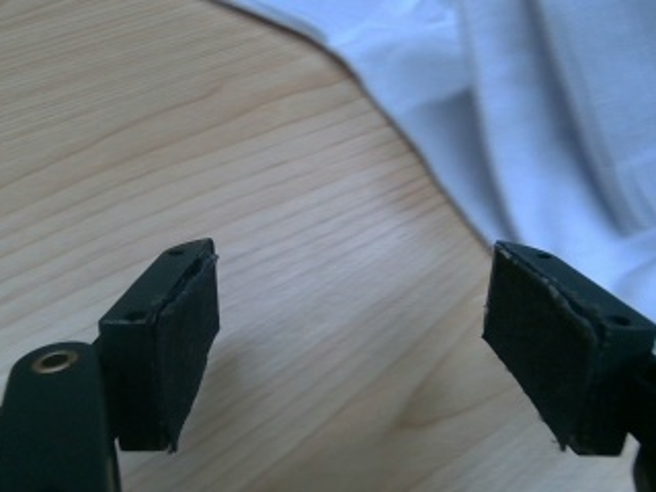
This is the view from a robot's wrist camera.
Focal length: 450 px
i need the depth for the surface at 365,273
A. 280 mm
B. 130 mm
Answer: B
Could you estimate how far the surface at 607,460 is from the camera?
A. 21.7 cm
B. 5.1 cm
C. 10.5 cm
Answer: C
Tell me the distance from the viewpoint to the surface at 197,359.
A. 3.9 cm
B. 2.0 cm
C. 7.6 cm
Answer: C
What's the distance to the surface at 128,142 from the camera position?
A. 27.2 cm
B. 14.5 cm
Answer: B
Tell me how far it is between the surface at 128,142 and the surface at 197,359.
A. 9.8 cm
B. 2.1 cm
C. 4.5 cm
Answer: A
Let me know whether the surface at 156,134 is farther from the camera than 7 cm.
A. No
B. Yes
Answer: B
